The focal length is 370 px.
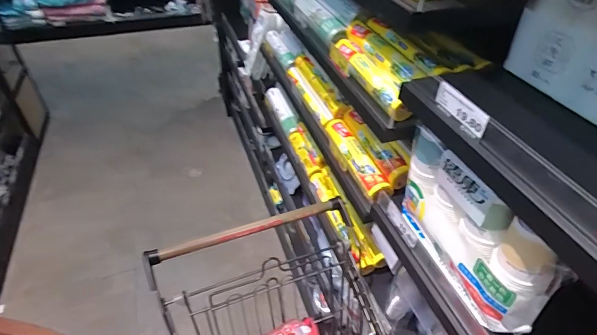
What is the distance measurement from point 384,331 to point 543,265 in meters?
0.469

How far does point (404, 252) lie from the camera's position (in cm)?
69.0

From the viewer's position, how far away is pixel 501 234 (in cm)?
51.0

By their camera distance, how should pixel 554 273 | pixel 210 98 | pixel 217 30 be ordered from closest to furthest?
1. pixel 554 273
2. pixel 217 30
3. pixel 210 98

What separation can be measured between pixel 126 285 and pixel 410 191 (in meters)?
1.447

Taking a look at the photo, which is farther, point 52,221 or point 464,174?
point 52,221

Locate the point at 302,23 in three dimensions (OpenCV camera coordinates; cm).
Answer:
(0.9, -35.1, 90.7)

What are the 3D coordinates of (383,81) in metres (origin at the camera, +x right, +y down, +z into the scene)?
(0.154, -0.156, 0.676)

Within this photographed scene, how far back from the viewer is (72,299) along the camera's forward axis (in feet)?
5.172

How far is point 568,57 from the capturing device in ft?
1.672

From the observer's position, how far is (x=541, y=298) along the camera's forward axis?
19.01 inches

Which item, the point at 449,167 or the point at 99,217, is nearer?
the point at 449,167

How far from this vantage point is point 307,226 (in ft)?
4.416

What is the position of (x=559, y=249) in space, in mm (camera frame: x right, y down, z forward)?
(340, 107, 483)

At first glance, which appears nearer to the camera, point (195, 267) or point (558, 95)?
point (558, 95)

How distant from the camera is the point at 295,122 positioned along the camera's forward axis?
1.310m

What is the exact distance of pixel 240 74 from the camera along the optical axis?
1.957m

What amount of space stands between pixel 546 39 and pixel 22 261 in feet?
6.559

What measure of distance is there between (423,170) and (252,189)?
1.577m

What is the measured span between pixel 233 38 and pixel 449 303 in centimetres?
191.7

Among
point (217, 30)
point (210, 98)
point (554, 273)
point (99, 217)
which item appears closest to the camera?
point (554, 273)

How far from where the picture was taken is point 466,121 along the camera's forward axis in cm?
47.2

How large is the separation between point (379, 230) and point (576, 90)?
1.320ft
